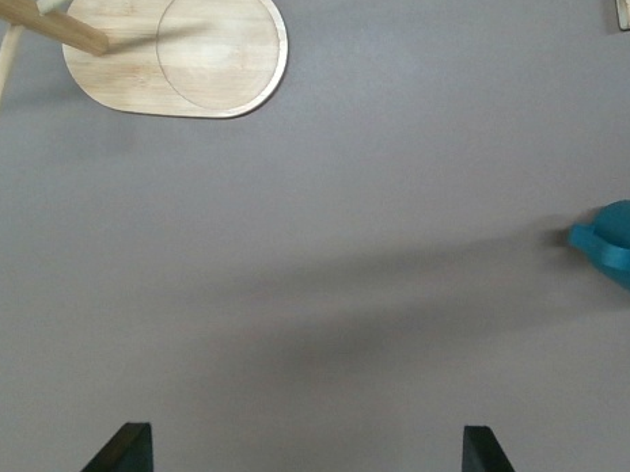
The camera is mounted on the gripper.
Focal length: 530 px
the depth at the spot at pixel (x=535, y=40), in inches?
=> The spot at pixel (x=535, y=40) is at a depth of 19.9 inches.
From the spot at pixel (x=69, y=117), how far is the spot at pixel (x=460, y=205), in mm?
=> Measured point to point, the spot at pixel (x=69, y=117) and the spot at pixel (x=460, y=205) are 408 millimeters apart.
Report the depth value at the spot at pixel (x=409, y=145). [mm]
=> The distance from the camera to the spot at pixel (x=409, y=145) is 530 millimeters.
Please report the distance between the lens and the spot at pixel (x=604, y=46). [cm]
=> The estimated depth of the spot at pixel (x=604, y=46) from the camera is 50.3 centimeters.
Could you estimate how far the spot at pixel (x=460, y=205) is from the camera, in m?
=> From the viewpoint of this photo, the spot at pixel (x=460, y=205) is 0.538 meters away.
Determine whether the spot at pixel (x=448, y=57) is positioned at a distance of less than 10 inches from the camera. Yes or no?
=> No
